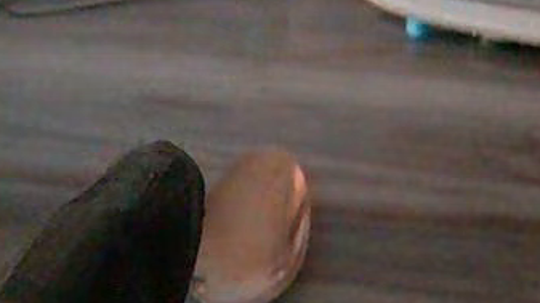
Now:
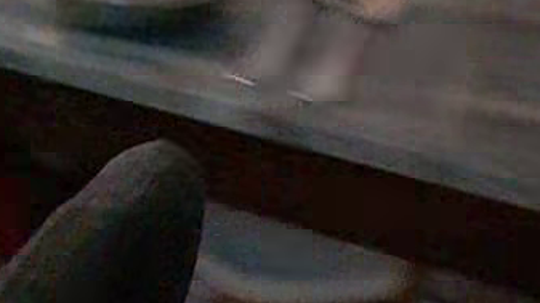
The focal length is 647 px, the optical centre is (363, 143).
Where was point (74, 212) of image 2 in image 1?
on the gripper
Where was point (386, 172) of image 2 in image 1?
out of view
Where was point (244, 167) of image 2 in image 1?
out of view
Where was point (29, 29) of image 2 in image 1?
out of view
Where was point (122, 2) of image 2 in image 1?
out of view
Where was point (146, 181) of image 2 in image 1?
on the gripper
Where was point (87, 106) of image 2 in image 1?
out of view
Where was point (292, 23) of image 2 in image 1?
out of view
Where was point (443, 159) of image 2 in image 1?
out of view
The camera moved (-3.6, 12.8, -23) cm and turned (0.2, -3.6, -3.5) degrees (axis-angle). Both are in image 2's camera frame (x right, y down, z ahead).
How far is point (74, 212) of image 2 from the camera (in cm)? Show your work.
Same point in image 1: it moves with the camera, so can't triangulate
Depth ≈ 7.4 cm
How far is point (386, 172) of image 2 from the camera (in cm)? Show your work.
Same point in image 1: out of view, so can't triangulate
Depth ≈ 32.2 cm
